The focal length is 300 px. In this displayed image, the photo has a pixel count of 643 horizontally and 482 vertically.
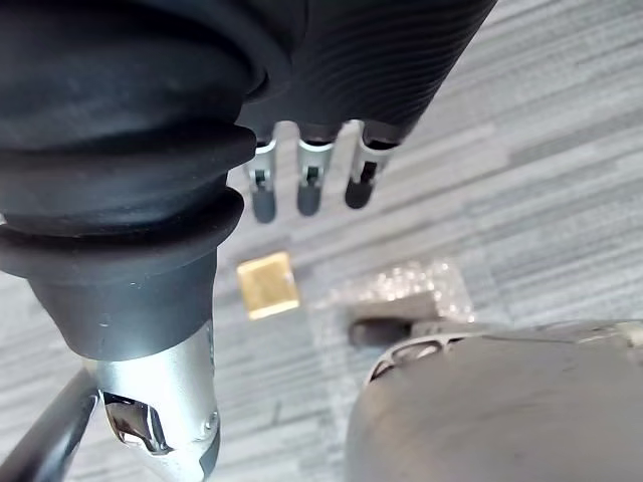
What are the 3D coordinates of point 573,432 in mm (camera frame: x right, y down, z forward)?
(113, 78, 130)

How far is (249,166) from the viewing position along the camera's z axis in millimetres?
162

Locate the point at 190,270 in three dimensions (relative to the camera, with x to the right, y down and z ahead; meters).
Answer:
(-0.027, 0.004, 0.067)

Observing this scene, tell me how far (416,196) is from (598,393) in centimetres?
51.8

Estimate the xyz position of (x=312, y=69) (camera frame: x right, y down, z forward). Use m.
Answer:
(0.000, -0.036, 0.059)

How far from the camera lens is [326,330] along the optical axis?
1.925 ft

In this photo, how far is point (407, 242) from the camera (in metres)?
0.616

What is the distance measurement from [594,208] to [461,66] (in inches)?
15.33

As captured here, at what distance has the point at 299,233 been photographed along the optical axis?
0.619 metres

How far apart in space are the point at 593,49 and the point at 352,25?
34.78 inches

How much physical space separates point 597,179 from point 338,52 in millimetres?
767

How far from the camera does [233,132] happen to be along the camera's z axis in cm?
5.0

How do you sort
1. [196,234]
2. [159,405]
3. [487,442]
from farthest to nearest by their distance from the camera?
[487,442]
[159,405]
[196,234]

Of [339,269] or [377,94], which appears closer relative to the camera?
[377,94]

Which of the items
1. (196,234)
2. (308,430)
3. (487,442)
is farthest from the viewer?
(308,430)

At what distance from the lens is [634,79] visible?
1.932ft

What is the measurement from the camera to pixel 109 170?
40 millimetres

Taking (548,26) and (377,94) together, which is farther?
(548,26)

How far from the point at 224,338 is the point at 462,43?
63.4 cm

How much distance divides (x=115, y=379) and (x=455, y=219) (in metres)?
0.639

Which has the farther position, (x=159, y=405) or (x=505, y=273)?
(x=505, y=273)

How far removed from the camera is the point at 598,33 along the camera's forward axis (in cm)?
60.7

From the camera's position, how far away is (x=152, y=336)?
0.072 metres
